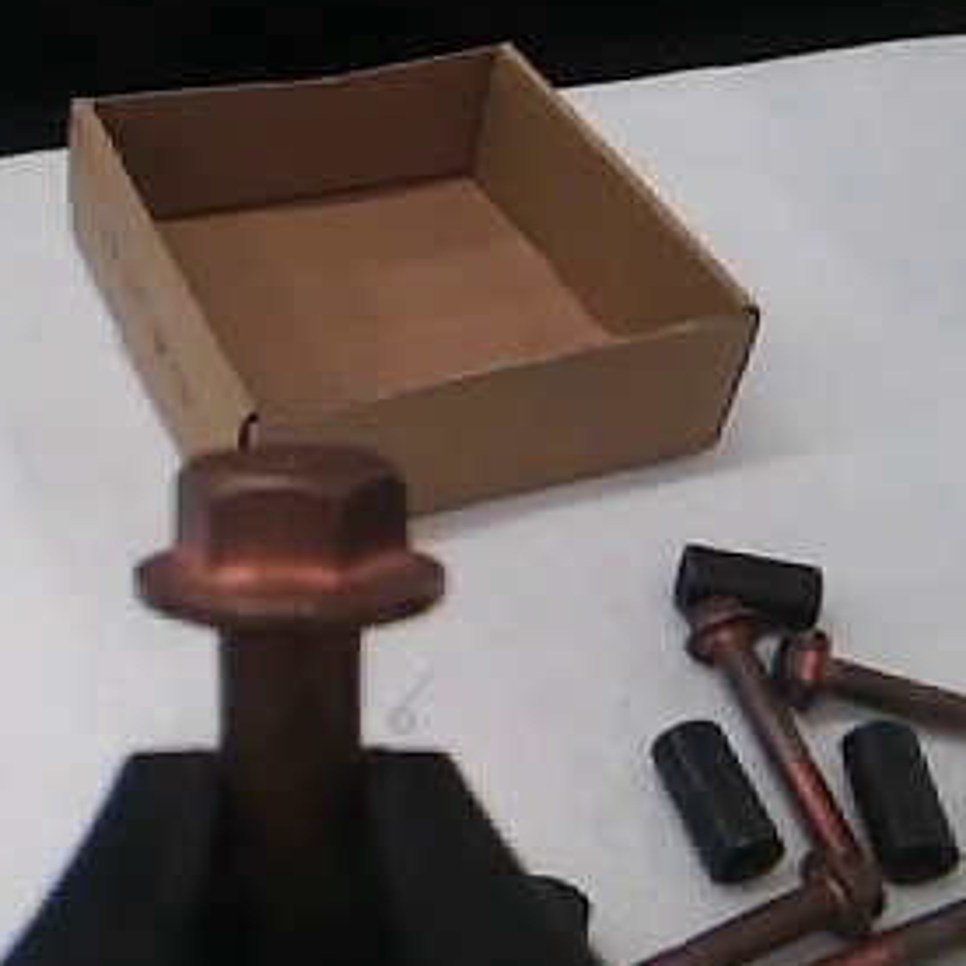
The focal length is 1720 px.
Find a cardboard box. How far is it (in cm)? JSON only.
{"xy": [400, 264], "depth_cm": 53.5}
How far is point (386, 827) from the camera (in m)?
0.102
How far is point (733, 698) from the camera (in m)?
0.420
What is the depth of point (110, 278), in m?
0.494
